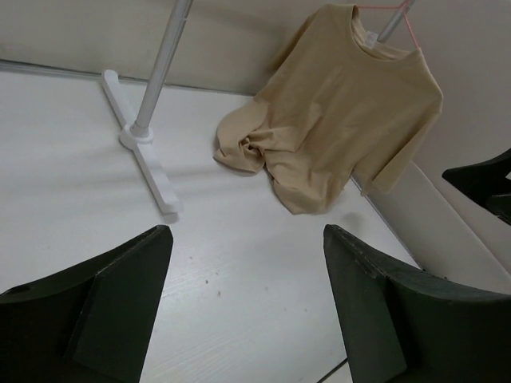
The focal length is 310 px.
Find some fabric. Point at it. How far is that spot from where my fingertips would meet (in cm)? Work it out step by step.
Where the fingertips would meet: at (245, 230), depth ≈ 14.9 cm
Fabric: at (345, 107), depth ≈ 74.2 cm
Ahead = object depth - fingertip depth = 74.2 - 14.9 = 59.3 cm
Right of the fingertips ≈ 21.4 cm
Down from the fingertips ≈ -22.8 cm
Straight-line distance = √(ahead² + right² + down²) = √(59.3² + 21.4² + (-22.8)²) = 67.0 cm
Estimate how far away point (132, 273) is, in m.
0.104
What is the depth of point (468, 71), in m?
0.720
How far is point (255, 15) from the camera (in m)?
0.775
